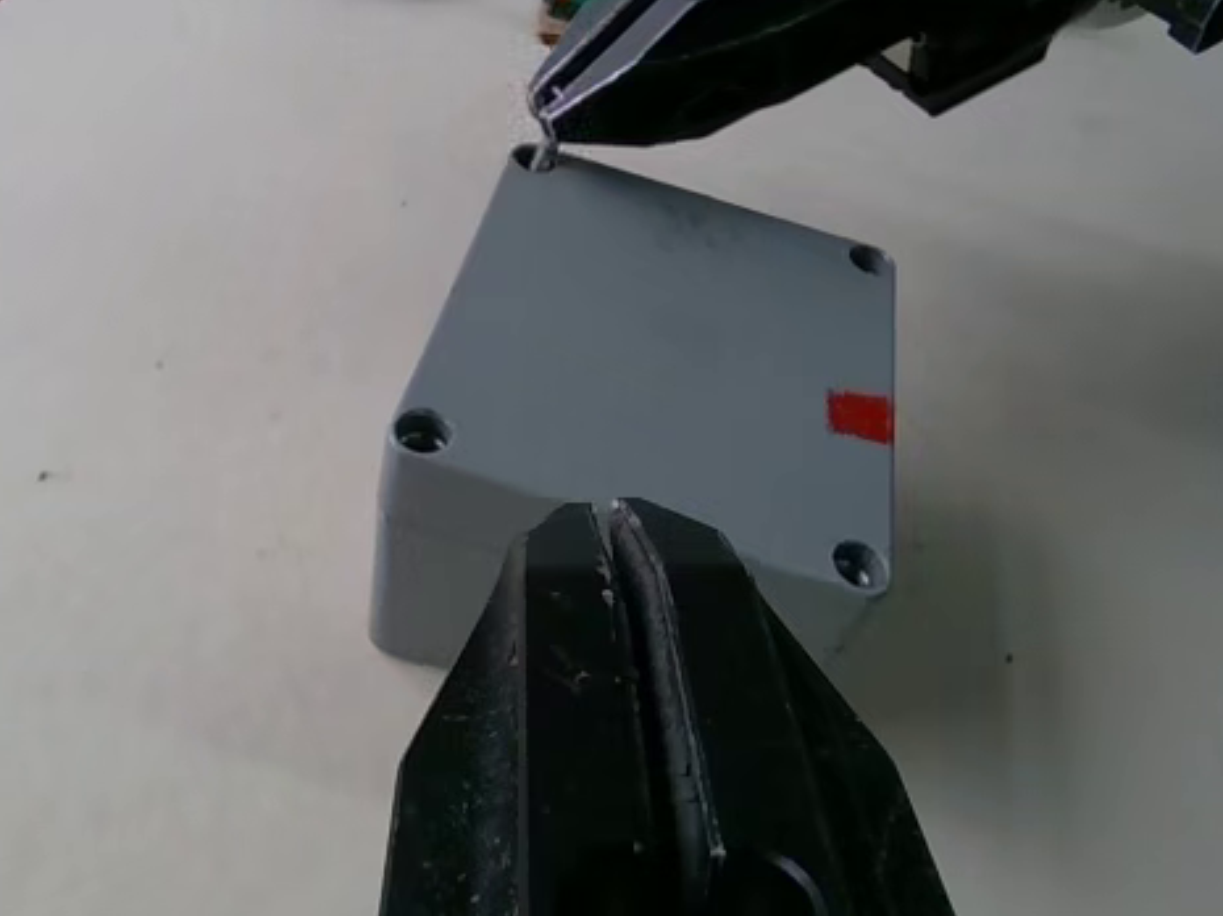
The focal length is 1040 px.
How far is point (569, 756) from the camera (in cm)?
6.2
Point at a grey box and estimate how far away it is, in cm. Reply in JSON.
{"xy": [674, 348], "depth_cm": 16.2}
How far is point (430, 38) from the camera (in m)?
0.303
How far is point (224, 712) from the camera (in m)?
0.173
